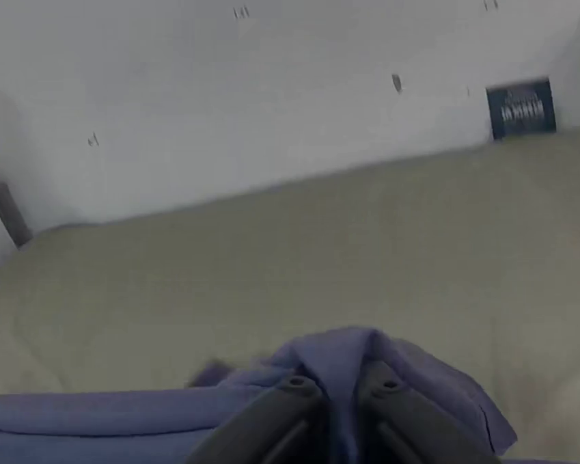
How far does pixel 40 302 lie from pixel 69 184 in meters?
0.620

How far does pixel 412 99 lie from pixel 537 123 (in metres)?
0.342

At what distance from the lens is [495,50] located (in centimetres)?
78.3

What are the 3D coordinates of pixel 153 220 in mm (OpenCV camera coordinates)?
(-406, -29, 1115)

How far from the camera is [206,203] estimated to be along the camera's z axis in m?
1.112

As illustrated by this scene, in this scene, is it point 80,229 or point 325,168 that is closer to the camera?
point 325,168

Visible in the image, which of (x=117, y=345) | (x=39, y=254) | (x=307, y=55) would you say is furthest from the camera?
(x=39, y=254)

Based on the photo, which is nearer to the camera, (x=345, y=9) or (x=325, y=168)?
(x=345, y=9)

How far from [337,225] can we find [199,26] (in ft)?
2.129

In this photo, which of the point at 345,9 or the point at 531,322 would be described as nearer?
the point at 531,322

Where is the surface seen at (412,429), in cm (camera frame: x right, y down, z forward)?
(2.4, 4.2, 7.3)

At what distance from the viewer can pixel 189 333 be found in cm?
57.9

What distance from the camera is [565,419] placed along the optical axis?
0.863 ft

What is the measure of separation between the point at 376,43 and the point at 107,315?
846 mm

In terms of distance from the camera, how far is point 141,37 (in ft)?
3.175

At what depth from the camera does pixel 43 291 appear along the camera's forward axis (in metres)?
0.895

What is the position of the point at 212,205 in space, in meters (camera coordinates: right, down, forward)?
(-0.217, -0.072, 1.078)

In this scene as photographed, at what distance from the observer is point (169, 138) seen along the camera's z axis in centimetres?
111.4

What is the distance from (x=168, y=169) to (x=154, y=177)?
0.214ft

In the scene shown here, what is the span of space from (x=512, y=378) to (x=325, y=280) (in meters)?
0.319

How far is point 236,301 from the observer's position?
0.619m

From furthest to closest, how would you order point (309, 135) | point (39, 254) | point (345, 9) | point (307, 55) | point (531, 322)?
point (39, 254), point (309, 135), point (307, 55), point (345, 9), point (531, 322)

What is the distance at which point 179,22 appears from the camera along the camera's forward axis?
3.031ft
